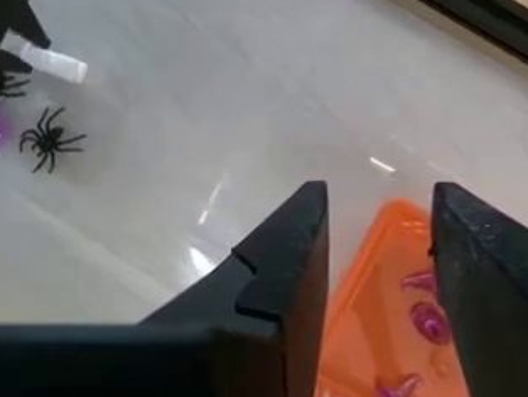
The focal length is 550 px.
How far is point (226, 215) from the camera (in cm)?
28.4
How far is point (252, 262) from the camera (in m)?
0.07
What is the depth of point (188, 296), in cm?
6.4
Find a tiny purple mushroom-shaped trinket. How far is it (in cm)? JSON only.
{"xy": [429, 318], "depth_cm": 28.0}
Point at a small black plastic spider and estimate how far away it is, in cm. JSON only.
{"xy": [46, 141], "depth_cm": 28.3}
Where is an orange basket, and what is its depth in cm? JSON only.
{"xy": [375, 348], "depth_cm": 27.8}
